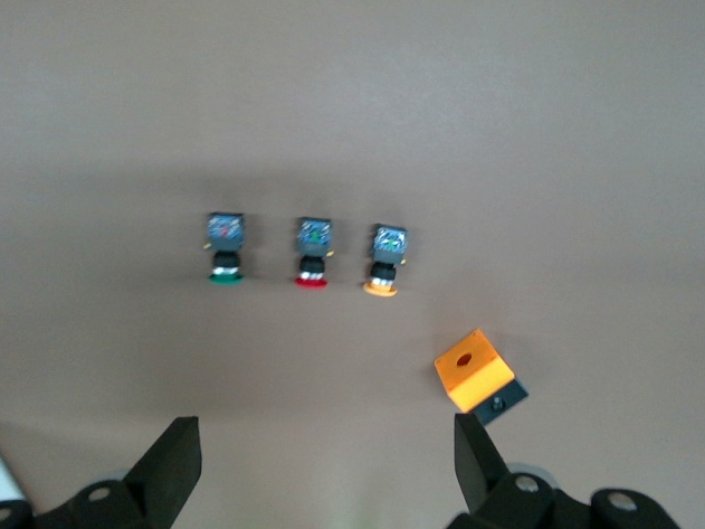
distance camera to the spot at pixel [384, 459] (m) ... 0.596
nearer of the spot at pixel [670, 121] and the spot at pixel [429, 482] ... spot at pixel [670, 121]
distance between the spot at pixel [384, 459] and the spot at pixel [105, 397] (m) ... 0.378
